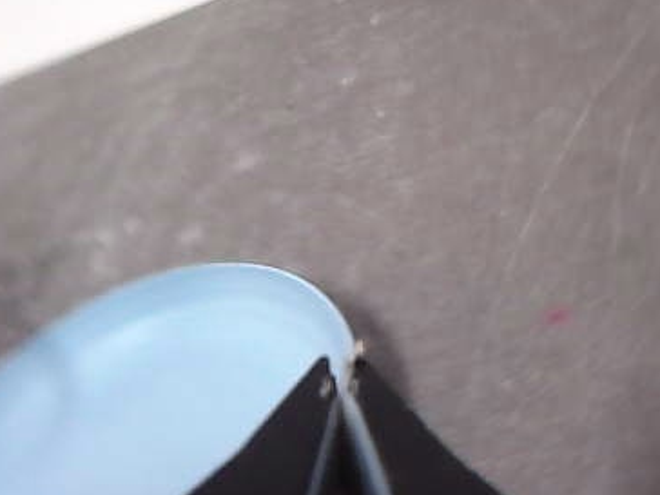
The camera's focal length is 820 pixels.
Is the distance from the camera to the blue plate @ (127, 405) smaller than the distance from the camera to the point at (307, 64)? yes
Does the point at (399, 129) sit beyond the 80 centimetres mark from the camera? no
